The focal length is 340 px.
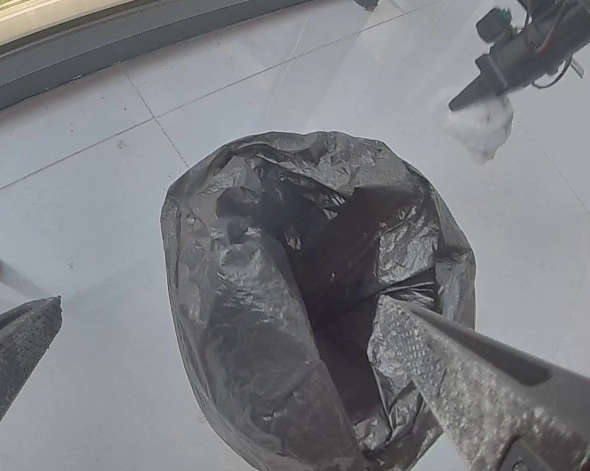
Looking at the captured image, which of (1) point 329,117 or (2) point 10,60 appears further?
(1) point 329,117

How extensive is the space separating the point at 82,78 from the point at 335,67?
0.50 meters

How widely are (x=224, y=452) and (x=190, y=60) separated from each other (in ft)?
2.01

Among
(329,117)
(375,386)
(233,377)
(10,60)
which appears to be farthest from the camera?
(329,117)

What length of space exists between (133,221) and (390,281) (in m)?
0.33

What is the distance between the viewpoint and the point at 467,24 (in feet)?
3.12

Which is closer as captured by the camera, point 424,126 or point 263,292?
point 263,292

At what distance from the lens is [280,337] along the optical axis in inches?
7.39

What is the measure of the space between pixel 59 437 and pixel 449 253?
451 mm

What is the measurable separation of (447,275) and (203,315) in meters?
0.19

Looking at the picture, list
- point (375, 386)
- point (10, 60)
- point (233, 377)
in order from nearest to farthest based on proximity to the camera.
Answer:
1. point (233, 377)
2. point (375, 386)
3. point (10, 60)

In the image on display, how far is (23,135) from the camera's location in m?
0.39

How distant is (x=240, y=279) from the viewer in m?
0.19

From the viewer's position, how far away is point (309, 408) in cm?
18.0

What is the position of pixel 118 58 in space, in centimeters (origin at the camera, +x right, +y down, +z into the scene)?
(-29.6, -29.6, 47.1)

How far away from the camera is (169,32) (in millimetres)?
503

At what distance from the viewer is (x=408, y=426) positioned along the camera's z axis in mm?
225

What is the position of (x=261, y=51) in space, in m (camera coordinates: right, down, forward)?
(-0.055, -0.358, 0.604)

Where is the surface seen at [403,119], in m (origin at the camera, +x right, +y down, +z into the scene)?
(0.230, -0.224, 0.673)

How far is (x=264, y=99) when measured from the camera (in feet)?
1.87

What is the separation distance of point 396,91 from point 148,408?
719 millimetres

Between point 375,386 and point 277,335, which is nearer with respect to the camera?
point 277,335

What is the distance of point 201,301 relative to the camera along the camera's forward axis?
0.617 feet
